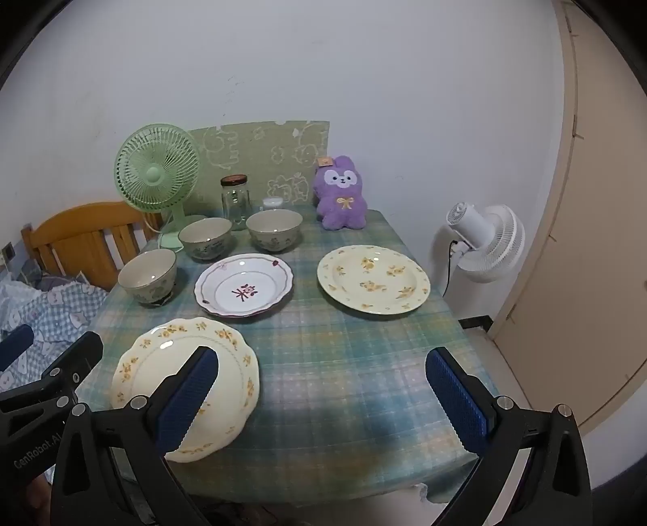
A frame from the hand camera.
Please tell me the depth of the white fan located at <490, 247> as seen from the camera. Give it in cm.
65.2 cm.
Any idea how wide the purple plush is in cm?
11.7 cm.
Depth of the purple plush from the viewer in cm?
62.6 cm.
The green desk fan located at <158, 161> is how far from the camera in cm?
40.6 cm.
